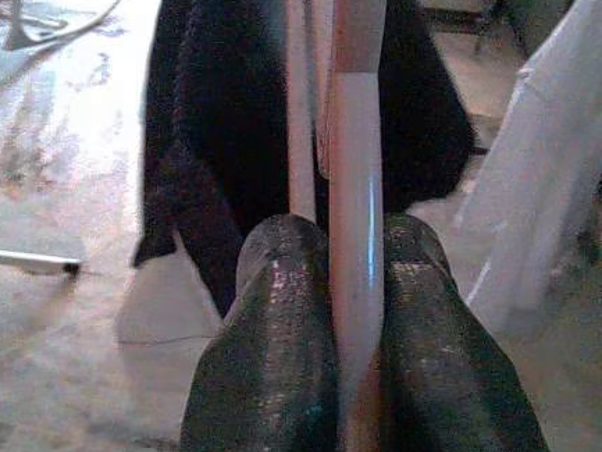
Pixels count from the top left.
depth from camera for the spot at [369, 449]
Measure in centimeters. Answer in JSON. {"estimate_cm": 6.5}
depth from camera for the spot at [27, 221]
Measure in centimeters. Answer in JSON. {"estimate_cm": 116.9}
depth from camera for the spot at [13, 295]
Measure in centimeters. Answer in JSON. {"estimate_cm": 103.8}
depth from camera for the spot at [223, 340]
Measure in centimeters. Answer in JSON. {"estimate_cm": 6.5}
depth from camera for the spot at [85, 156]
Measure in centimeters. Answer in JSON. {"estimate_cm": 133.6}
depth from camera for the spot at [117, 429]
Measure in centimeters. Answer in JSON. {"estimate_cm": 88.0}
